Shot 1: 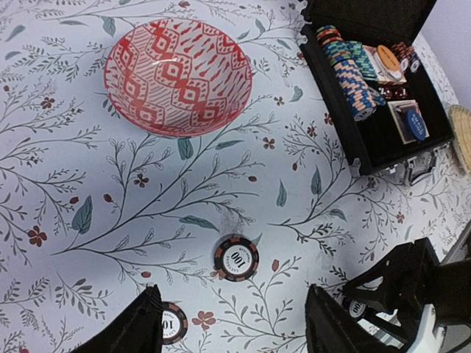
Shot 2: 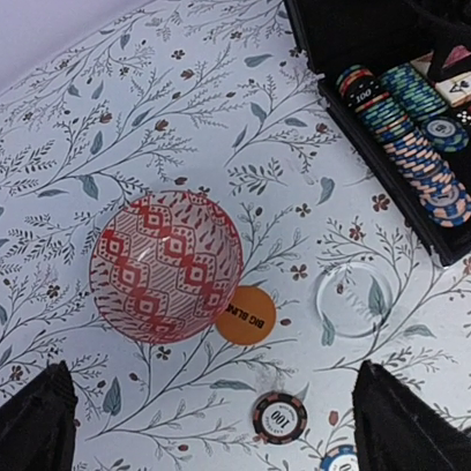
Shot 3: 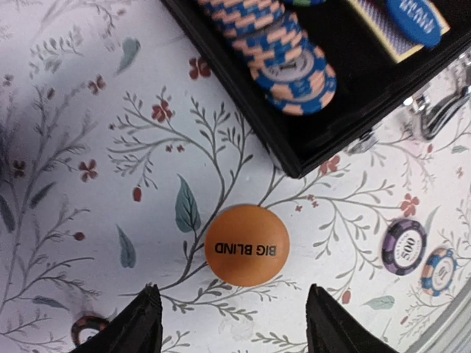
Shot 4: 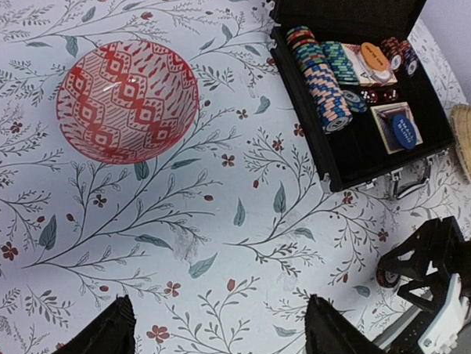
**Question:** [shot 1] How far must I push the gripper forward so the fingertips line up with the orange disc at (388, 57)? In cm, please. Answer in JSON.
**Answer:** {"answer_cm": 29.3}

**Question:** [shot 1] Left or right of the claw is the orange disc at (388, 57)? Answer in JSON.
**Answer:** {"answer": "right"}

